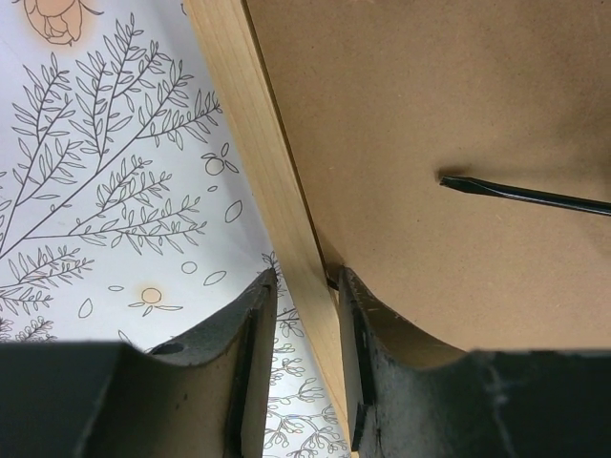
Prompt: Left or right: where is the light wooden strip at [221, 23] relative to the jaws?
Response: Left.

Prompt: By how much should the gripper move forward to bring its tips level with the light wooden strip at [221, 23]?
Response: ~1.3 in.

